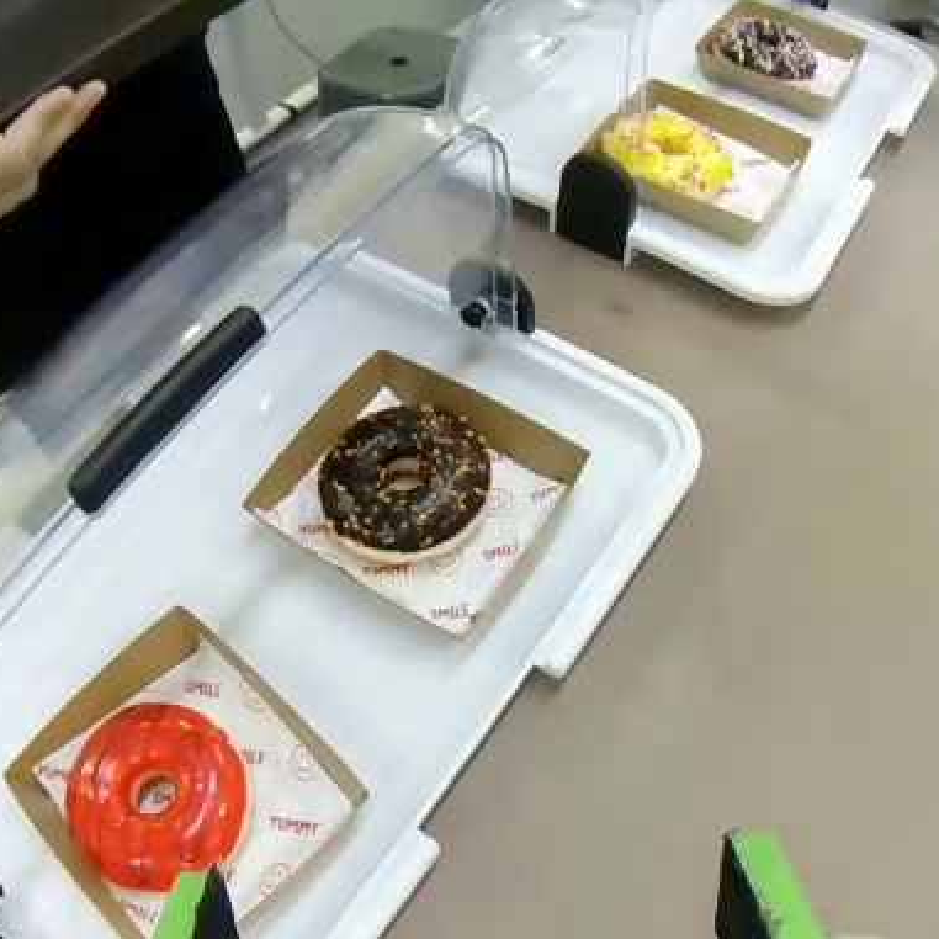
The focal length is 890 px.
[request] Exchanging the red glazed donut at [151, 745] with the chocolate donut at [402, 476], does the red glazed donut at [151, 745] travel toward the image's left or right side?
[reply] right
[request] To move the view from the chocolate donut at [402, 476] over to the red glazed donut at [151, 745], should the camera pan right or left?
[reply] left
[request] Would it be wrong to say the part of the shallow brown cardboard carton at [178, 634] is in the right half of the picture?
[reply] yes
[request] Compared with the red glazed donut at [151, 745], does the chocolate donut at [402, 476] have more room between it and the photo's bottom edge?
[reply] yes
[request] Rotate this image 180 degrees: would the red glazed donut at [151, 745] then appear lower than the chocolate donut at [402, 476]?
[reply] no
